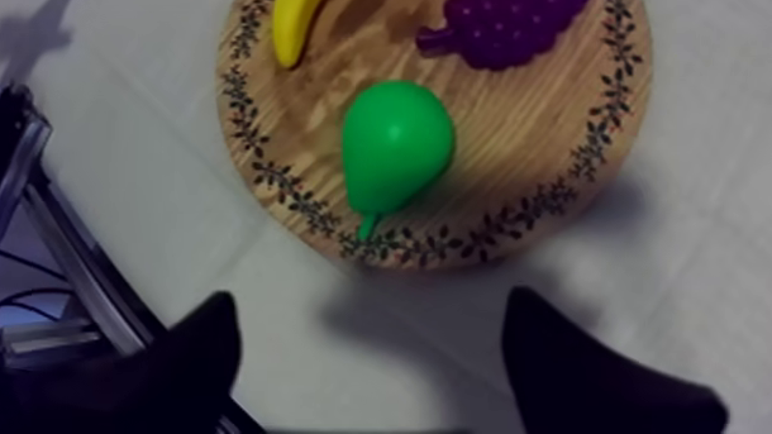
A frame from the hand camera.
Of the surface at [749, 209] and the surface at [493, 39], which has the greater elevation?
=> surface at [493, 39]
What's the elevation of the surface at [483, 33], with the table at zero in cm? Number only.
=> 4.1
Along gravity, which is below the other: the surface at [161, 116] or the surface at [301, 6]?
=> surface at [161, 116]
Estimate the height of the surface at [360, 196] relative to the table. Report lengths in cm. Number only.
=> 4.0
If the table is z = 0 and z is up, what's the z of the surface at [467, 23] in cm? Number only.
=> 4.5
